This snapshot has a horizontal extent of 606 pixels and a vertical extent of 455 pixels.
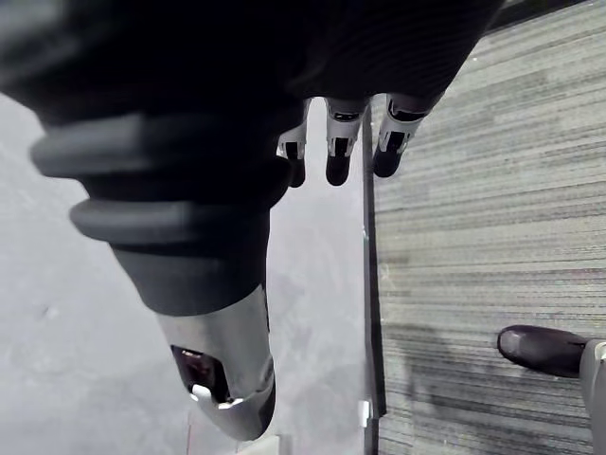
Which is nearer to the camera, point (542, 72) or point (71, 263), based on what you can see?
point (71, 263)

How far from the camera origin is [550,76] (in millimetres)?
595

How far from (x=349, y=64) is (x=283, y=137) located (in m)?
0.07

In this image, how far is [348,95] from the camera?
0.254 feet

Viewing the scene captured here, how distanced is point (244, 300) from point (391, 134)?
0.356 feet

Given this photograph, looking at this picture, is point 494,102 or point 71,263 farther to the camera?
point 494,102

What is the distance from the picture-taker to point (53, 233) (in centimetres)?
18.6

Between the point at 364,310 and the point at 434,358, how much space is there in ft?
0.54

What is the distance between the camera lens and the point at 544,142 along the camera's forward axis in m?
0.57

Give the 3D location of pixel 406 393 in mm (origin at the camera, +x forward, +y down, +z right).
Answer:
(588, 320, 230)

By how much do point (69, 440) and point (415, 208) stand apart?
0.69 meters

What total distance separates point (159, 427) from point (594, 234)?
0.71m

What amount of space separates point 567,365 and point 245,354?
634 mm

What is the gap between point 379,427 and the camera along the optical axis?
1.958ft

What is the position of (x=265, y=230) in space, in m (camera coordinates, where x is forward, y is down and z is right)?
(0.063, -0.002, -0.007)

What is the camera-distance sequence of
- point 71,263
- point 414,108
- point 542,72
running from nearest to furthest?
point 414,108 → point 71,263 → point 542,72

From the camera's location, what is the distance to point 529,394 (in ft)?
1.59

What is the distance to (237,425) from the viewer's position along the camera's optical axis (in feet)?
0.28

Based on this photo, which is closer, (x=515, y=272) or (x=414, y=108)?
(x=414, y=108)

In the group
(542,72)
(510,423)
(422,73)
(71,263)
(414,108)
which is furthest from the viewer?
(542,72)

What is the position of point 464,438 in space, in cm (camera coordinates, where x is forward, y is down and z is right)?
(51.5, 36.4, 30.8)

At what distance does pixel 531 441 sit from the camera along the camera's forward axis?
18.30 inches

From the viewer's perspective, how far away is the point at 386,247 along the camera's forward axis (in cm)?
69.3
